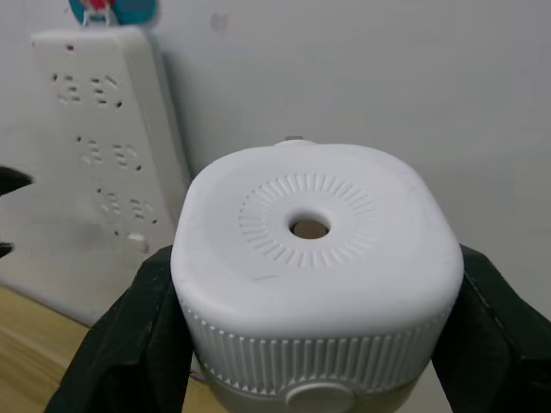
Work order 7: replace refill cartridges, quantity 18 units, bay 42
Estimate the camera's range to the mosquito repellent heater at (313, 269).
About 6.5 centimetres.
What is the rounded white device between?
The dark gripper fingers
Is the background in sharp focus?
No, the background looks somewhat soft and blurry.
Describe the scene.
A white, rounded plastic device with a hole in its top is held between dark gripper fingers in the foreground. Behind it, a white power strip with several sockets is against a pale, plain surface. A bit of light wood-coloured surface shows at the lower left.
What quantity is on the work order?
The work order lists a quantity of 18 units.
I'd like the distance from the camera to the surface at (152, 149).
Approximately 24.1 centimetres.
